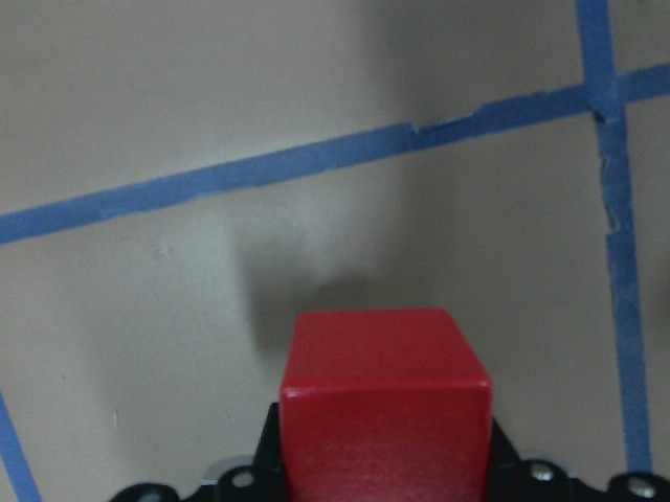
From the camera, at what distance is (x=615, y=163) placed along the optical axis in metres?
0.182

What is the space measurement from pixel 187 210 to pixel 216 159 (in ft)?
0.075

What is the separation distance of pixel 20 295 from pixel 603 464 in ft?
0.829

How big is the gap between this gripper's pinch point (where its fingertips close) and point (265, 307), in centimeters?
6.5

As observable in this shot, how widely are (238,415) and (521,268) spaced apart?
131mm

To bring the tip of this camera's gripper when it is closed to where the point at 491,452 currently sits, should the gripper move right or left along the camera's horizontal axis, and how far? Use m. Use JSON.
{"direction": "right", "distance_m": 0.026}

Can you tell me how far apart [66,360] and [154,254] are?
0.060 meters

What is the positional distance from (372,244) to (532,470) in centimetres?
10.0

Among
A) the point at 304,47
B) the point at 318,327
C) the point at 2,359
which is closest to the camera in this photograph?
the point at 318,327

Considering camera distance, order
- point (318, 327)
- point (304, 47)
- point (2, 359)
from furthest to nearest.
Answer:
point (2, 359)
point (304, 47)
point (318, 327)

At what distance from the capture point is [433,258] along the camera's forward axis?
0.622 ft

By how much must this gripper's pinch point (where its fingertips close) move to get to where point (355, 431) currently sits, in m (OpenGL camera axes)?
(-0.008, 0.016, 0.046)

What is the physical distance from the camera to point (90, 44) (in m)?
0.178

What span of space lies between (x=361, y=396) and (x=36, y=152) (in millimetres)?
159

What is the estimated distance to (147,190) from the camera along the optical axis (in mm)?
187

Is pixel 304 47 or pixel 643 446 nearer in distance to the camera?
pixel 304 47

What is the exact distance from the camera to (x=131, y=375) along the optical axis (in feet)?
0.659

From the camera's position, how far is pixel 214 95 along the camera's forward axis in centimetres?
18.1

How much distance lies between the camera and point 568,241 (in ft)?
0.616

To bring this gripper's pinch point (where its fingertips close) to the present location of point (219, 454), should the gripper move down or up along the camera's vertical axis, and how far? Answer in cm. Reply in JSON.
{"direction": "down", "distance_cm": 2.9}

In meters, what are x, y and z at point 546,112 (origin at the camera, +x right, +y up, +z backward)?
(0.077, 0.051, -0.179)

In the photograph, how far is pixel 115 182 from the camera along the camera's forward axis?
0.187m

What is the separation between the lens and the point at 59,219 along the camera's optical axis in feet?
0.620

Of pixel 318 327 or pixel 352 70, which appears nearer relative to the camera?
pixel 318 327

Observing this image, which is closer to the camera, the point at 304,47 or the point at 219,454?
the point at 304,47

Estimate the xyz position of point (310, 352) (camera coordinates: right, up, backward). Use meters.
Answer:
(-0.008, -0.027, -0.128)

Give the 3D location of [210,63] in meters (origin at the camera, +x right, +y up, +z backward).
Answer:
(-0.048, 0.069, -0.179)
